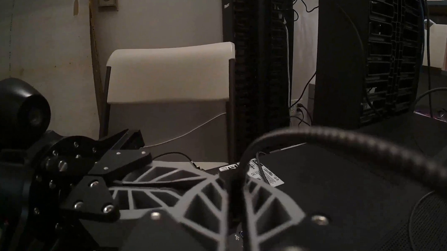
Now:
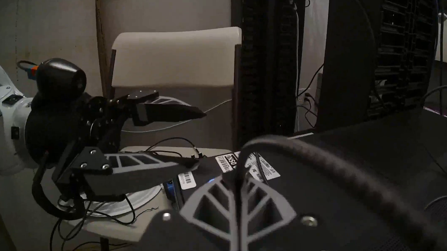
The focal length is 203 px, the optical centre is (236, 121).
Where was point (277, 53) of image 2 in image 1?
[269, 66]
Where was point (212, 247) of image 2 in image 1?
on the gripper
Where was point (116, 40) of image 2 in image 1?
[111, 57]
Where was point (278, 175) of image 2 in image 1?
[281, 182]
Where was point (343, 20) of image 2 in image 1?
[333, 33]
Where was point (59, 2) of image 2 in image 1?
[53, 19]
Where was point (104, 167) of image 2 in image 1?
moved
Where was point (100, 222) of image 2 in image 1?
hidden
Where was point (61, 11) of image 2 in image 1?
[55, 28]
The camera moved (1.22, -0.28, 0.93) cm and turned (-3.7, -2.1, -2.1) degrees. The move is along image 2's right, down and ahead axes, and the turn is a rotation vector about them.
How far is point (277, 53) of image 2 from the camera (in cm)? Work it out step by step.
Match in image 1: (269, 66)
Lens distortion: small
Without the rotation = (269, 66) rotated by (3.7, 2.1, 2.1) degrees = (280, 53)
Disparity in x = 280 - 277 = 3 px, too small to triangulate
Depth by eye ≈ 100.2 cm
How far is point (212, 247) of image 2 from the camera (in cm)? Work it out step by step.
Match in image 1: it moves with the camera, so can't triangulate
Depth by eye ≈ 6.3 cm
